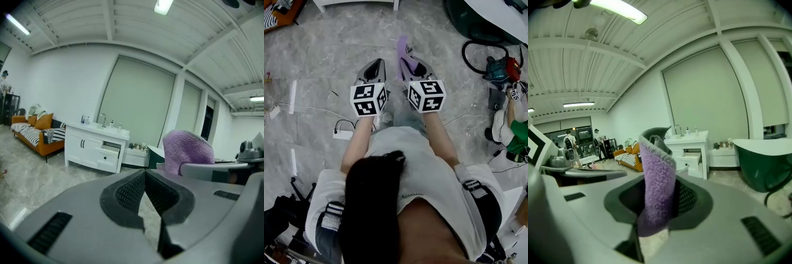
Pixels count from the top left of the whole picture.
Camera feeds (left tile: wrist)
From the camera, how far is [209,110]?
6.172 ft

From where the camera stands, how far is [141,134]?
1770 mm

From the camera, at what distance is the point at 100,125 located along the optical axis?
1418 millimetres

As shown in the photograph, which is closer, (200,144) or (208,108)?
(200,144)

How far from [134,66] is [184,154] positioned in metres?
2.16

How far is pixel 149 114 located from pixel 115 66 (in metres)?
1.41

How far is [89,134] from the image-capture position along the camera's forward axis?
107.9 cm

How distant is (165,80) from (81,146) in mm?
2260

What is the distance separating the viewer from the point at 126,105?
167.0 cm

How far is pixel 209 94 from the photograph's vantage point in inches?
65.05

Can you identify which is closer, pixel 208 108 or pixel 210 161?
pixel 210 161

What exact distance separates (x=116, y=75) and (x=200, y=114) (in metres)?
2.45

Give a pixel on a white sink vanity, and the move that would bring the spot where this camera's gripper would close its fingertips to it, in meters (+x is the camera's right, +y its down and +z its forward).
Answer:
(89,147), offset (-0.669, 0.179, 0.996)

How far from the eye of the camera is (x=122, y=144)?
1.12 meters

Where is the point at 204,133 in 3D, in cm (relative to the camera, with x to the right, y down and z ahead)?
(243.8, 5.1, 199.7)

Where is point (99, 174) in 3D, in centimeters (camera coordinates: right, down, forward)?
(-58.1, 72.9, 123.2)

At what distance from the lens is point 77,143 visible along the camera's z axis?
108.4 cm

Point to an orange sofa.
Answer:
[35,135]
